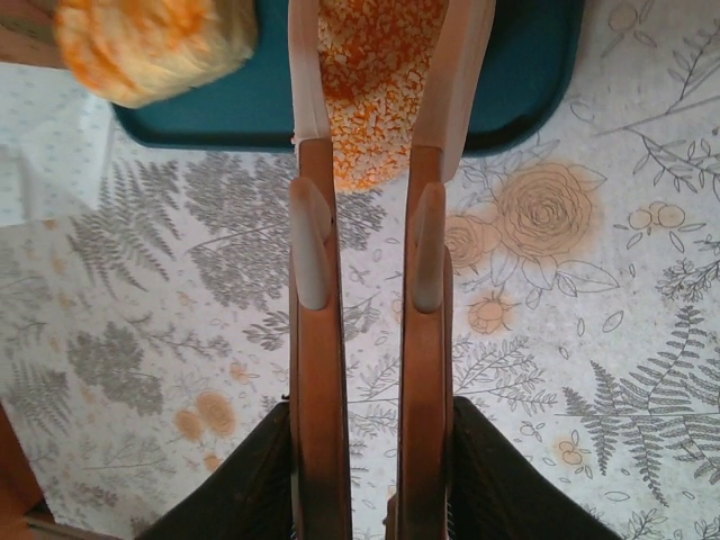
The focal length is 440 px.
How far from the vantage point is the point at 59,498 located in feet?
1.741

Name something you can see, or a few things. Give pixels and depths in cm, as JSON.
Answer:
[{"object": "orange speckled bread", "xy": [371, 146], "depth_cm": 15.9}, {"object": "tray", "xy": [529, 68], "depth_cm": 17.5}, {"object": "tan loaf", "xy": [152, 34], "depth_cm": 19.7}]

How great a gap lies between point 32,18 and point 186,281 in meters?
0.192

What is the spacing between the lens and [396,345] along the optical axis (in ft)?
0.812

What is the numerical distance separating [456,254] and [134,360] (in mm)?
298

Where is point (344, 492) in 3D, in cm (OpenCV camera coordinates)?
(-0.3, 3.8, 7.6)

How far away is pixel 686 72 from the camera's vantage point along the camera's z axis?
157 millimetres

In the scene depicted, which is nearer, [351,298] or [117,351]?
[351,298]

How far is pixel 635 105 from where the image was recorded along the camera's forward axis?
16.7cm

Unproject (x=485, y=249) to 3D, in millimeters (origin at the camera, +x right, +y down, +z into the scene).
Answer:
(59, -12, 209)

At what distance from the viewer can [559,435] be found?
0.219 meters

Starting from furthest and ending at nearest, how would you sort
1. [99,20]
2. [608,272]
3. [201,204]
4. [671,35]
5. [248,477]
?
[201,204] → [99,20] → [608,272] → [671,35] → [248,477]

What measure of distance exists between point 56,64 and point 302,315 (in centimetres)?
27.0

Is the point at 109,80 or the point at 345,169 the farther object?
the point at 109,80

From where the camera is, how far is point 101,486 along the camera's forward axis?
0.469 m

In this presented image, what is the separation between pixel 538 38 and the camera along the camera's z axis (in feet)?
0.562

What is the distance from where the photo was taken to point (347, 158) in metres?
0.161

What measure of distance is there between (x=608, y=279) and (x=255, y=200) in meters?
0.192
